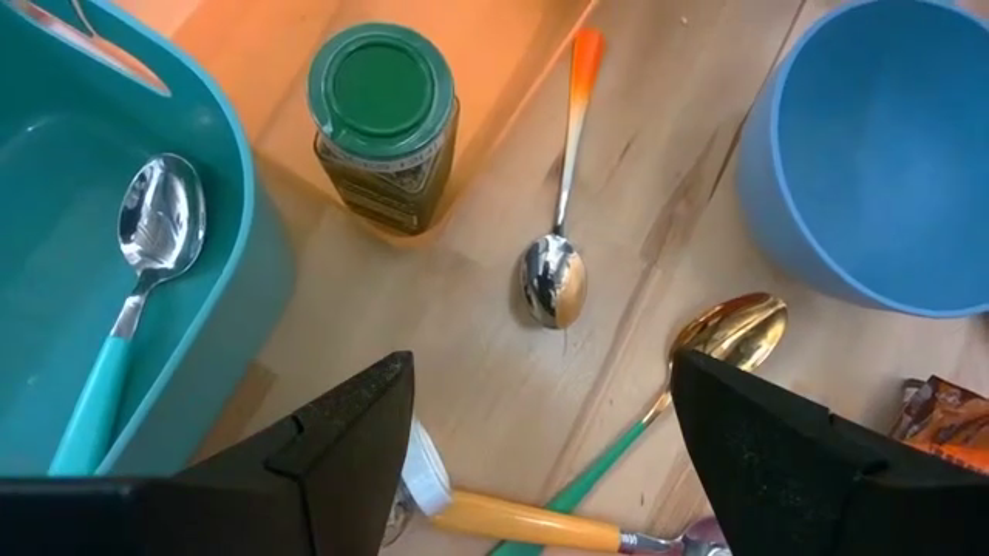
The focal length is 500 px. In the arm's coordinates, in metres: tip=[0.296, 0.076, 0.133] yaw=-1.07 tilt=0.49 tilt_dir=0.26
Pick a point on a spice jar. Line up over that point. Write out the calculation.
Spice jar: pixel (382, 99)
Spot straight below the gripper: (483, 356)
Error right in the image ≈ -0.041 m
Error up in the image ≈ 0.078 m
Image right, in the arm's axes = (cos(yaw), sin(yaw)) = (cos(-1.07), sin(-1.07)) = (0.480, -0.877)
Image up, in the arm's axes = (-sin(yaw), cos(yaw)) = (0.877, 0.480)
Move = error right · image right + error up · image up = -0.041 · (0.480, -0.877) + 0.078 · (0.877, 0.480) = (0.049, 0.073) m
Goal = tip + move = (0.296, 0.076) + (0.049, 0.073) = (0.345, 0.149) m
Distance to move = √(0.049² + 0.073²) = 0.088 m
Lined up to begin with (within 0.02 m)? 0.088 ≥ 0.02, so no
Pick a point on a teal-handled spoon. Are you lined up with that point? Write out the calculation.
Teal-handled spoon: pixel (736, 332)
Spot straight below the gripper: (483, 356)
Error right in the image ≈ 0.123 m
Error up in the image ≈ 0.012 m
Image right, in the arm's axes = (cos(yaw), sin(yaw)) = (cos(-1.07), sin(-1.07)) = (0.480, -0.877)
Image up, in the arm's axes = (-sin(yaw), cos(yaw)) = (0.877, 0.480)
Move = error right · image right + error up · image up = 0.123 · (0.480, -0.877) + 0.012 · (0.877, 0.480) = (0.070, -0.102) m
Goal = tip + move = (0.296, 0.076) + (0.070, -0.102) = (0.366, -0.026) m
Distance to move = √(0.070² + (-0.102)²) = 0.124 m
Lined up (within 0.02 m)? 0.124 ≥ 0.02, so no
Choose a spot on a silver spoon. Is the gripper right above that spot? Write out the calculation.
Silver spoon: pixel (163, 207)
Spot straight below the gripper: (483, 356)
Error right in the image ≈ -0.145 m
Error up in the image ≈ 0.066 m
Image right, in the arm's axes = (cos(yaw), sin(yaw)) = (cos(-1.07), sin(-1.07)) = (0.480, -0.877)
Image up, in the arm's axes = (-sin(yaw), cos(yaw)) = (0.877, 0.480)
Move = error right · image right + error up · image up = -0.145 · (0.480, -0.877) + 0.066 · (0.877, 0.480) = (-0.012, 0.159) m
Goal = tip + move = (0.296, 0.076) + (-0.012, 0.159) = (0.284, 0.235) m
Distance to move = √((-0.012)² + 0.159²) = 0.159 m
Lined up (within 0.02 m)? 0.159 ≥ 0.02, so no
